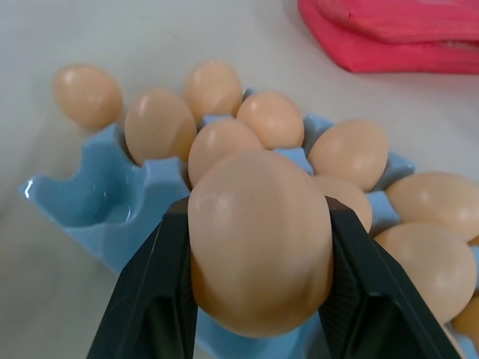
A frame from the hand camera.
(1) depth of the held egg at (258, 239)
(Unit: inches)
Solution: 2.5 inches.
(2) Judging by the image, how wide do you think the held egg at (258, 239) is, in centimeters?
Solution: 3.2 centimeters.
